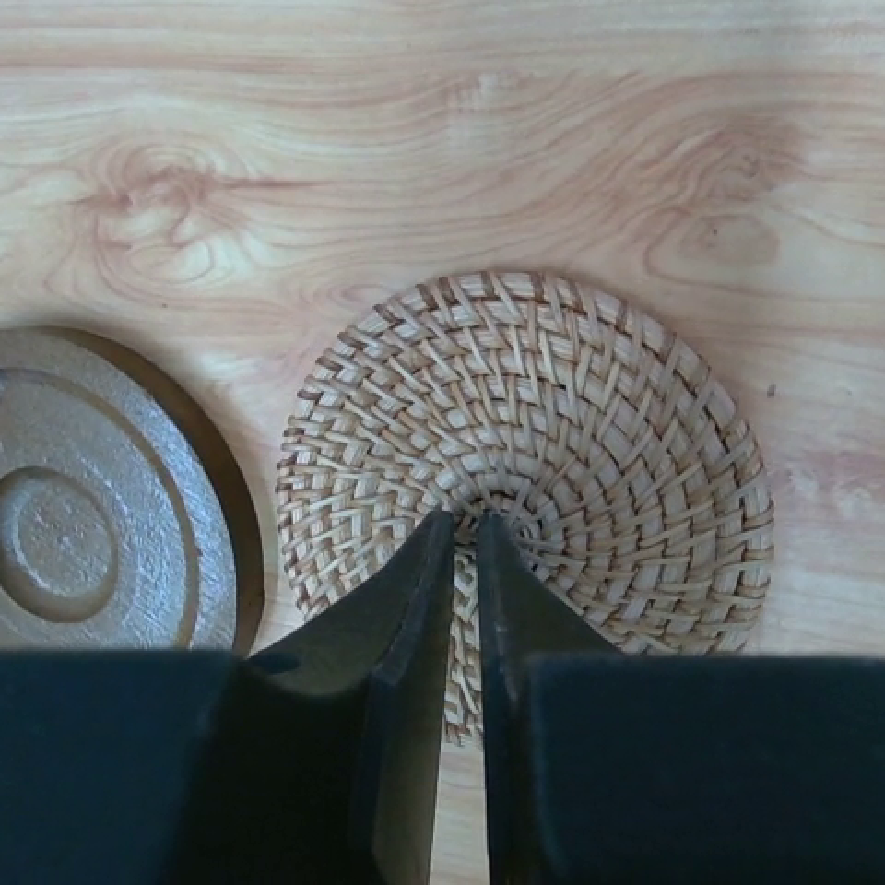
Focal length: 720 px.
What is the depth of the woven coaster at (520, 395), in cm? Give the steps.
Physical span ≈ 10.5 cm
Opposite edges: (286, 570), (737, 412)
Span in the image = √((737 − 286)² + (570 − 412)²) = 478 px
Depth = focal length × physical span ÷ span in the image = 720 × 10.5 ÷ 478 = 15.8 cm
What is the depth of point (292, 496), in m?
0.162
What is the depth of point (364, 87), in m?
0.145
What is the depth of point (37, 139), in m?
0.164
